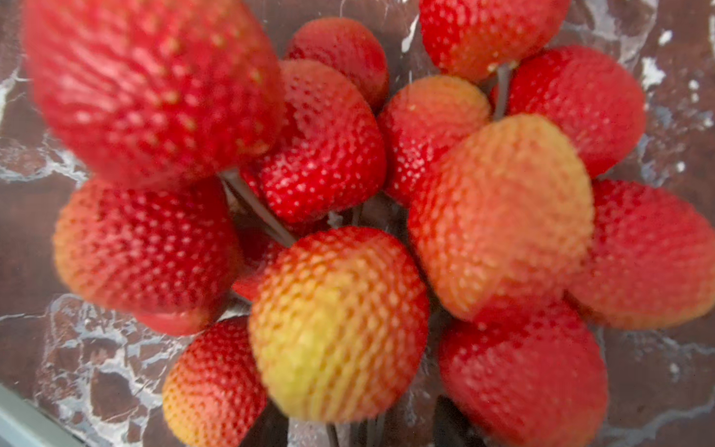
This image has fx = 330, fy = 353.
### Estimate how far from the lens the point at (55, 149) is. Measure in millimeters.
From the lens, the point at (55, 149) is about 162 millimeters away.

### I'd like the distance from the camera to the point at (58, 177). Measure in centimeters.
The estimated depth of the point at (58, 177) from the camera is 16.0 centimeters.

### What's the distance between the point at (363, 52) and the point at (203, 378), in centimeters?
A string stretched from the point at (363, 52) to the point at (203, 378) would measure 10.0 centimeters.

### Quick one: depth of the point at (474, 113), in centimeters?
The estimated depth of the point at (474, 113) from the camera is 8.7 centimeters.

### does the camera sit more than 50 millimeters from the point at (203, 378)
Yes

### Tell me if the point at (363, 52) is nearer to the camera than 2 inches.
No

